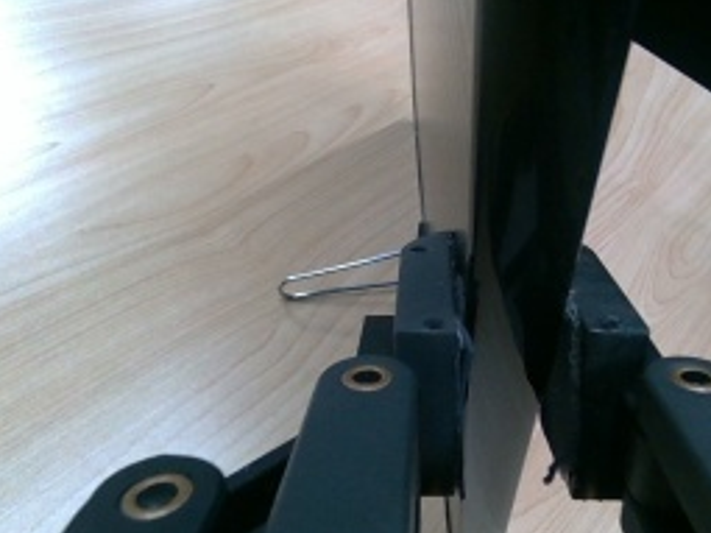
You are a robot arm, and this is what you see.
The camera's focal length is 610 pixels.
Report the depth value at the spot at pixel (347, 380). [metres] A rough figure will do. 0.07 m
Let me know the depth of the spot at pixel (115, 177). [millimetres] 321 mm
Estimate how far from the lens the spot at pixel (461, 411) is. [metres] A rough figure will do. 0.08 m
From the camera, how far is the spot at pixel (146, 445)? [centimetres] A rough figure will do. 24 cm
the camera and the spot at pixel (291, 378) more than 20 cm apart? yep
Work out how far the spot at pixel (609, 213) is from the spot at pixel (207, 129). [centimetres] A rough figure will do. 26 cm
